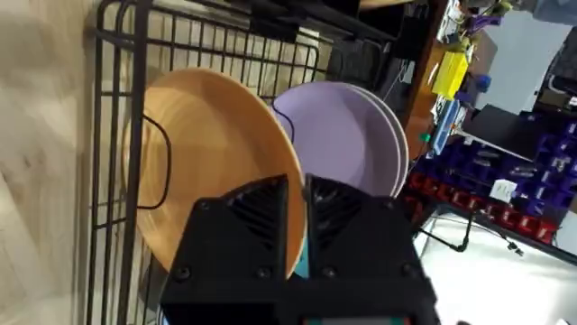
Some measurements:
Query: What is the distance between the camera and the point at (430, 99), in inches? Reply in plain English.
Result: From the viewpoint of this photo, the point at (430, 99) is 57.2 inches away.
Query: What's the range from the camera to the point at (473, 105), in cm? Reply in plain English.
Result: The point at (473, 105) sits 253.1 centimeters from the camera.
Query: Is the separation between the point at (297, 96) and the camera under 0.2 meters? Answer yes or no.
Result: No
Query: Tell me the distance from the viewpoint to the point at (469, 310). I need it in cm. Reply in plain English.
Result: The point at (469, 310) is at a depth of 223.0 centimeters.
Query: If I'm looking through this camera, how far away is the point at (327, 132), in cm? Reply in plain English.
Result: Seen from the camera, the point at (327, 132) lies at a depth of 38.7 centimeters.
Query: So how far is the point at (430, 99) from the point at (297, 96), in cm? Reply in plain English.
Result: The segment joining the point at (430, 99) and the point at (297, 96) has a length of 124.4 centimeters.
